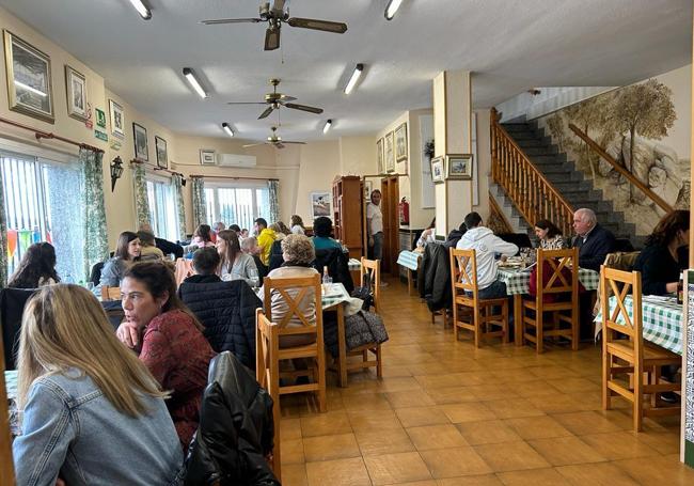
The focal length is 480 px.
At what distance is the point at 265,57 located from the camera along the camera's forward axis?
577 cm

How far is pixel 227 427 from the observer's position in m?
1.28

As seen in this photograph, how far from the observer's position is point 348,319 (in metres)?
3.96

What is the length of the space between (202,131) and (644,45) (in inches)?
340

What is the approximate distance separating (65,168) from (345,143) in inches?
292

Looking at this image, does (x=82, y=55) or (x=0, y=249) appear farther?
(x=82, y=55)

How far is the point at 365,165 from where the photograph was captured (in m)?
12.0

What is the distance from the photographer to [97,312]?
1379mm

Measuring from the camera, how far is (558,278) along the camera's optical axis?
462cm

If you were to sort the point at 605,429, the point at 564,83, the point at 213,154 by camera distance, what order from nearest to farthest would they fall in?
the point at 605,429
the point at 564,83
the point at 213,154

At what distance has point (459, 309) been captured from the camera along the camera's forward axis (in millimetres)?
5352

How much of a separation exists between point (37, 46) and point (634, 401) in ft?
19.4

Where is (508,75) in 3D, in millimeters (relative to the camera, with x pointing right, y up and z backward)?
(2318, 2402, -6891)

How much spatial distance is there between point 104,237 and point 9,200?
1.43 meters

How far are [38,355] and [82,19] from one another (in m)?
4.36

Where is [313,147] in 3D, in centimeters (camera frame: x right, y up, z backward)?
(-89, 253, -1279)

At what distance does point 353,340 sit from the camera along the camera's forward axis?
155 inches

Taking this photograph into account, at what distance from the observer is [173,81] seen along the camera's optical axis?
265 inches

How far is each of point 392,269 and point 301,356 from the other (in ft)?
21.5

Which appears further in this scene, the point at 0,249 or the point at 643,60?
the point at 643,60

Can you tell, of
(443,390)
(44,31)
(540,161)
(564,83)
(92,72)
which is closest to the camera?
(443,390)

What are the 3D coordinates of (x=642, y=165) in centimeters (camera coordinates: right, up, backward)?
(457, 121, -744)

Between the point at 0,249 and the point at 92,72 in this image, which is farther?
the point at 92,72
